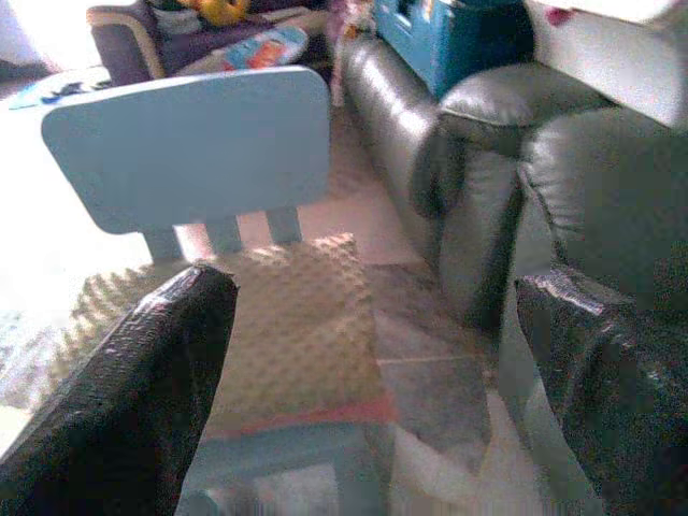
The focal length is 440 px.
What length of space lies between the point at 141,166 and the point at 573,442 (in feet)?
1.96

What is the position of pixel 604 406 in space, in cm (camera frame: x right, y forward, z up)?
(4.2, 7.2, -2.5)

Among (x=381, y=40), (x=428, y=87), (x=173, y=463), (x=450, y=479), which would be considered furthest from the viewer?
(x=381, y=40)

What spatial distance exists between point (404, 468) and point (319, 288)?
0.43 meters

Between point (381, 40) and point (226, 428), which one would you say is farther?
point (381, 40)

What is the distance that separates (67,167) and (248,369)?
0.35m

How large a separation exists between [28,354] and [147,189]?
72.5cm

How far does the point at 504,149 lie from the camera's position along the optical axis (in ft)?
2.00

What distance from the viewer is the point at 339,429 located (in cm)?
53.7

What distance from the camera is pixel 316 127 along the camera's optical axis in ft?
1.92

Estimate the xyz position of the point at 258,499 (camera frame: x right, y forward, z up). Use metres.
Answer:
(-0.158, 0.760, -0.423)

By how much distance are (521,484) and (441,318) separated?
362 millimetres

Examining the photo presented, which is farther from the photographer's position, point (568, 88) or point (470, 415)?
point (470, 415)

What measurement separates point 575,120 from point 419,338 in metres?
0.59

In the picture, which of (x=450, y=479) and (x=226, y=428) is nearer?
(x=226, y=428)

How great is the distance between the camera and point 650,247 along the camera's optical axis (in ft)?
1.33

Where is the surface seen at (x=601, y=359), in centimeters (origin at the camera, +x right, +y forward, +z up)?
(4.1, 7.2, -1.7)

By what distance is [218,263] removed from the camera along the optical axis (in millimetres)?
609

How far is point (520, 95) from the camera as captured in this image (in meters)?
0.59

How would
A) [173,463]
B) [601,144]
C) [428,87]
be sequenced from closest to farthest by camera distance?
[173,463] → [601,144] → [428,87]

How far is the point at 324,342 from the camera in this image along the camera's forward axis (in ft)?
1.65

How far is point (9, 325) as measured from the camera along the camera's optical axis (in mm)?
1095

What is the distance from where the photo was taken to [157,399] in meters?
0.07
